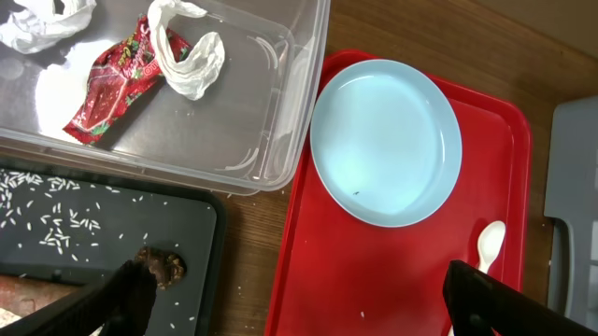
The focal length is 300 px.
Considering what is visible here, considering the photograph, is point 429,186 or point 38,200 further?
point 429,186

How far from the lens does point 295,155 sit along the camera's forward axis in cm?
21.8

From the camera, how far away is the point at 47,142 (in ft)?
0.787

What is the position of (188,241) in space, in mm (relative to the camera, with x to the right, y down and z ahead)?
(-105, 69, 287)

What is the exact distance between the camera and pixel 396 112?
35.6cm

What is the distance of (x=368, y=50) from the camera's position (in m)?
0.363

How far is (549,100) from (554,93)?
0.047ft

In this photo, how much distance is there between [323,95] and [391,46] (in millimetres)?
125

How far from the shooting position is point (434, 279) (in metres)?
0.348

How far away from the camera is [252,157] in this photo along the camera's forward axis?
0.308m

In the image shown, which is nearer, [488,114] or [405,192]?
[405,192]

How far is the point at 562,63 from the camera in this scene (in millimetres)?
442

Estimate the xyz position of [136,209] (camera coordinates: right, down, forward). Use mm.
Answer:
(-150, 37, 278)

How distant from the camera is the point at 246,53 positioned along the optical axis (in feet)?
1.045

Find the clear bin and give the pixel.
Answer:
[252, 140]

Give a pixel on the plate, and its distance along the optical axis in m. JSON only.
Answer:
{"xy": [385, 140], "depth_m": 0.348}

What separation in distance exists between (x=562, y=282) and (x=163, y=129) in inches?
19.72

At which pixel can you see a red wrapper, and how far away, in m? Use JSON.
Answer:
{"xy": [111, 79], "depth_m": 0.268}

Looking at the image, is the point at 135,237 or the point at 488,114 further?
the point at 488,114

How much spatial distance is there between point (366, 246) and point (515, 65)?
335 millimetres

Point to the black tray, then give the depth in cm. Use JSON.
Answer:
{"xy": [93, 224], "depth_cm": 26.8}
